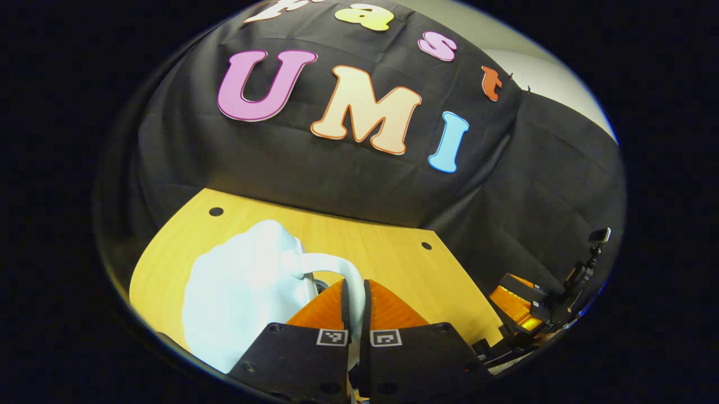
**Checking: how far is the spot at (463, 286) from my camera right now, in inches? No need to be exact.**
21 inches.

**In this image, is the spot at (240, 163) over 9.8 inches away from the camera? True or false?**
True.

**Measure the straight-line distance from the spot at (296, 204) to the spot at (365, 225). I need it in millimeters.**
Around 289 millimeters.

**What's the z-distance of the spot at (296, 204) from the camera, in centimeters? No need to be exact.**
66 centimeters from the camera.

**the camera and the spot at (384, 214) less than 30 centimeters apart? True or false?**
False.

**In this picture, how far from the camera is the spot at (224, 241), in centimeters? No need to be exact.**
It's roughly 39 centimeters from the lens.

